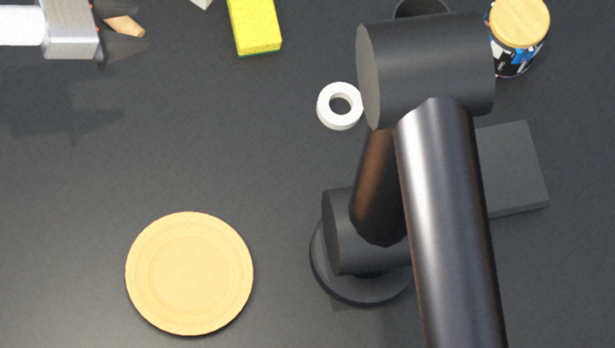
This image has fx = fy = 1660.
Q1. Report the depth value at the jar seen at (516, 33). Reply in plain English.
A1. Maybe 208 centimeters.

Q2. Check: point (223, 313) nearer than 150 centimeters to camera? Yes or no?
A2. No.

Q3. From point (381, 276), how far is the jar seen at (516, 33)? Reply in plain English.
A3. Somewhere around 35 centimeters.

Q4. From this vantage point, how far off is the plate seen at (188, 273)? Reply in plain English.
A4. It's 205 centimeters away.

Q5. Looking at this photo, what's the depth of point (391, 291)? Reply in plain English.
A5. Its depth is about 204 centimeters.

